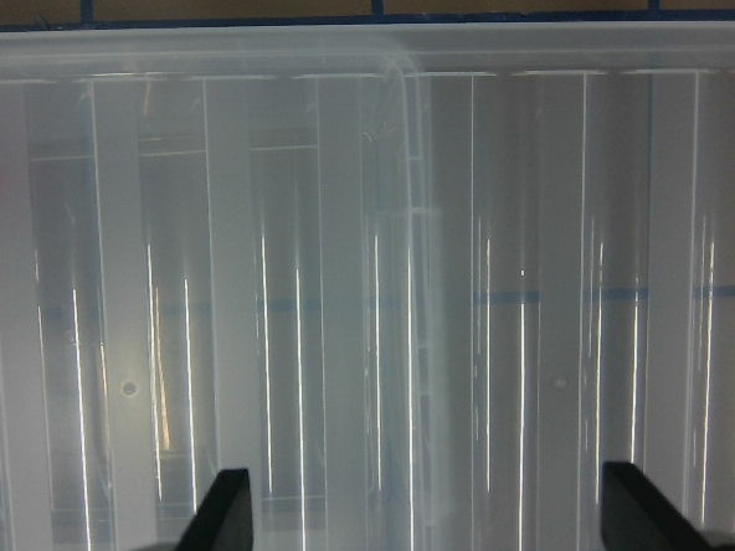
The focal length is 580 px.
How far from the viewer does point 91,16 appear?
1.567ft

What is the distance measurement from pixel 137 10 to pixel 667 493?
62.5 cm

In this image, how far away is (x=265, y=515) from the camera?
500 mm

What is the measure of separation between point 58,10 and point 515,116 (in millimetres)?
390

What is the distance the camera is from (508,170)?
1.629 ft

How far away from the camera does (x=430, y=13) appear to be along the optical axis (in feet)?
1.588

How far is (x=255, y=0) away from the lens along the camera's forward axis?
48.1 cm

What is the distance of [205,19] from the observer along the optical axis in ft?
1.579

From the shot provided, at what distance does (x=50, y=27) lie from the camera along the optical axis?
47.7 centimetres

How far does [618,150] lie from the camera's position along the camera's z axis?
496 mm

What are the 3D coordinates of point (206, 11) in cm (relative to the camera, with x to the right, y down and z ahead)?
(-13.3, -21.9, 48.0)

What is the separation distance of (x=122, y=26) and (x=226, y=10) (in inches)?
3.42

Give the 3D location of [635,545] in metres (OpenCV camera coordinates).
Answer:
(0.059, 0.059, 0.125)

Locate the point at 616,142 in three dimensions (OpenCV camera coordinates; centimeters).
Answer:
(21.6, -11.6, 49.6)

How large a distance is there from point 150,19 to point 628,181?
16.85 inches

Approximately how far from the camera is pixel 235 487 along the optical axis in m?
0.134
